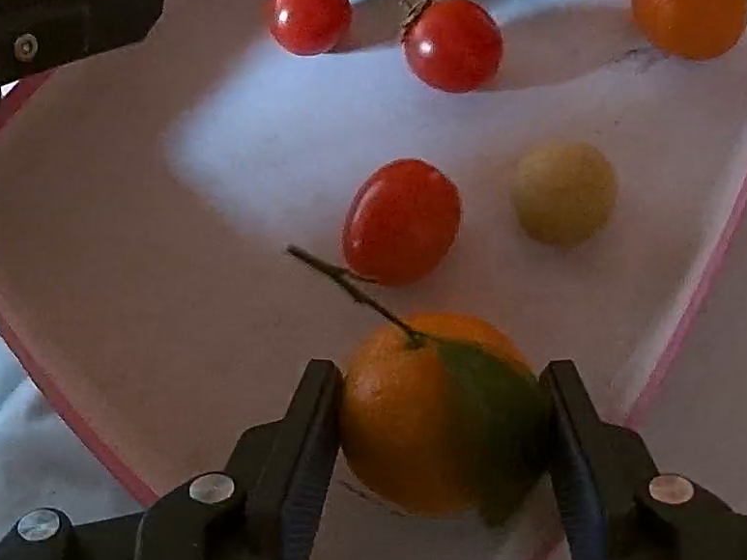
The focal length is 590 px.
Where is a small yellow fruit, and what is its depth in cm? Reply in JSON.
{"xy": [561, 190], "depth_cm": 14.1}
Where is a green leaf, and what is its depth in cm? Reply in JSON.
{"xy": [502, 408], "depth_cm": 9.2}
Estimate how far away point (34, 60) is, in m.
0.09
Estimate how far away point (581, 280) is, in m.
0.15
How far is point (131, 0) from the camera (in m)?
0.10
